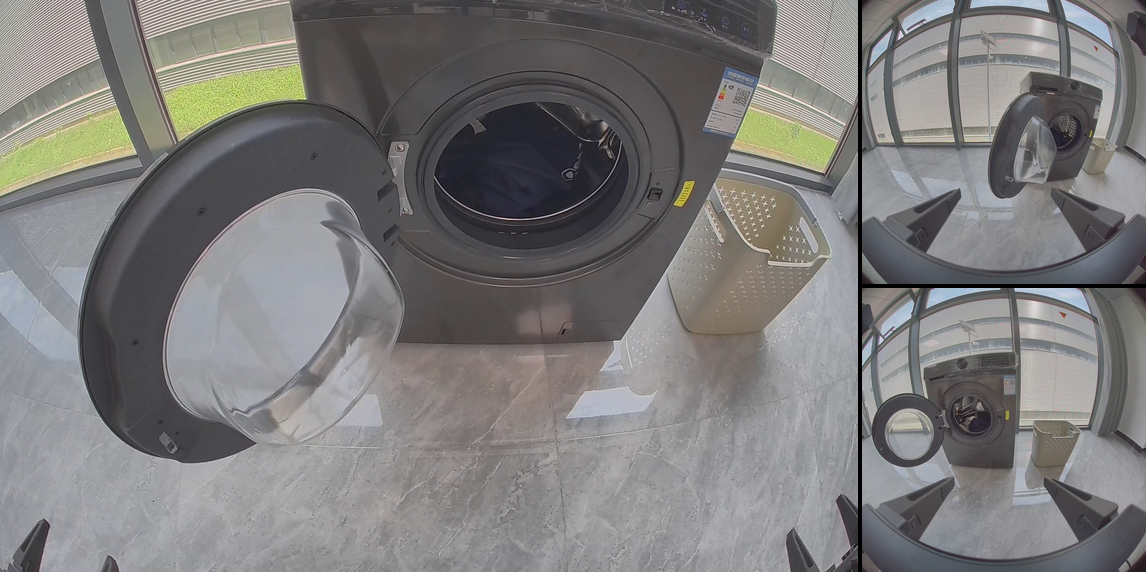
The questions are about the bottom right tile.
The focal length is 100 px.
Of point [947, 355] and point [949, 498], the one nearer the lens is point [949, 498].
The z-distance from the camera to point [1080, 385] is 1.178 meters.
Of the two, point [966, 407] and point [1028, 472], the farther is point [1028, 472].
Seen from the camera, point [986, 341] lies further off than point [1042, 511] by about 0.473 meters.
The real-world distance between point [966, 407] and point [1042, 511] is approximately 0.829 meters.
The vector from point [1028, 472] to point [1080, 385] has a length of 1.494 meters.
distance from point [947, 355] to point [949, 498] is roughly 1.623 meters
